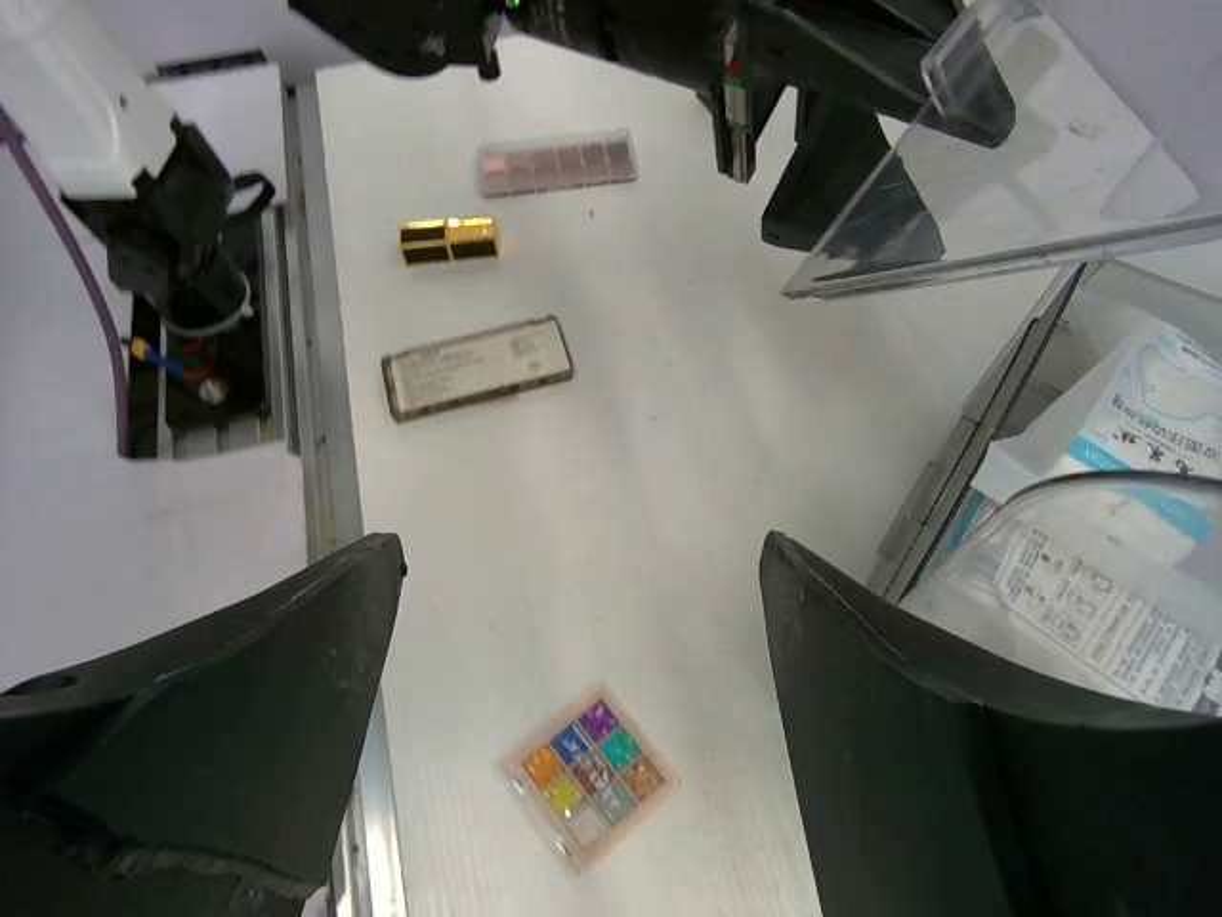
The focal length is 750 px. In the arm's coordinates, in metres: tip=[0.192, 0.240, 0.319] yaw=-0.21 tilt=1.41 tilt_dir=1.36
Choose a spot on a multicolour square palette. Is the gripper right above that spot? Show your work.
Multicolour square palette: pixel (592, 774)
Spot straight below the gripper: (590, 773)
Offset right in the image ≈ 0.001 m
Offset up in the image ≈ -0.001 m
Image right, in the arm's axes = (cos(yaw), sin(yaw)) = (cos(-0.21), sin(-0.21)) = (0.978, -0.208)
Image up, in the arm's axes = (-sin(yaw), cos(yaw)) = (0.208, 0.978)
Move = offset right × image right + offset up × image up = 0.001 × (0.978, -0.208) + (-0.001) × (0.208, 0.978) = (0.001, -0.001) m
Target = tip + move = (0.192, 0.240) + (0.001, -0.001) = (0.193, 0.239) m
Length of the move = √(0.001² + (-0.001)²) = 0.001 m
Lined up (within 0.02 m)? 0.001 < 0.02, so yes
